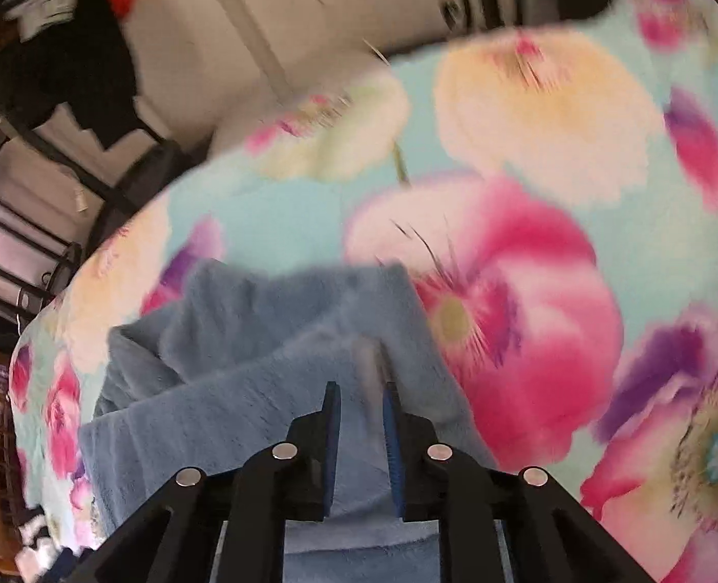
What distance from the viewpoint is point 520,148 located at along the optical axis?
19.4 cm

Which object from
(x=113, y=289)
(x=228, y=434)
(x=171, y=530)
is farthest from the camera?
(x=113, y=289)

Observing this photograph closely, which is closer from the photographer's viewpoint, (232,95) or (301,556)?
(301,556)

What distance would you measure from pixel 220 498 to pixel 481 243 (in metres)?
0.19

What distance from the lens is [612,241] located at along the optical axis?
0.15 m

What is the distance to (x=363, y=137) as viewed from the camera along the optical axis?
234mm

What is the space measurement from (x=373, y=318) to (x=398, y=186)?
107 mm

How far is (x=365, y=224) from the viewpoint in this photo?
8.45 inches

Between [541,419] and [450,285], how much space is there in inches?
3.71

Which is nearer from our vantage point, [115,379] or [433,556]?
[433,556]

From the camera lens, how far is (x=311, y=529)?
13.4cm

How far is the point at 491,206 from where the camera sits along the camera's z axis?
0.626 feet

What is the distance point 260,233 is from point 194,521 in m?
0.22

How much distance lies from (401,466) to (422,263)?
13.9 centimetres

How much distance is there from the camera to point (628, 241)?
0.15 metres

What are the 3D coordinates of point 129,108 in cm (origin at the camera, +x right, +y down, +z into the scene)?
(-36.1, -29.7, 33.8)

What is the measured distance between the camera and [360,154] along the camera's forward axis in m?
0.23

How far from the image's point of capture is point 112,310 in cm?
28.3

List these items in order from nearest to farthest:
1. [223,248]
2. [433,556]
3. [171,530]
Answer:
[171,530] < [433,556] < [223,248]

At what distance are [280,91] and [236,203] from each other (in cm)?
31.1

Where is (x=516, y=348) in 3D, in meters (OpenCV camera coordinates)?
(0.088, 0.031, 0.158)

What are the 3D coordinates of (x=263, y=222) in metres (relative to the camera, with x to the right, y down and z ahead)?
(-0.077, -0.056, 0.244)

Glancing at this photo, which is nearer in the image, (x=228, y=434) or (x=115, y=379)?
(x=228, y=434)
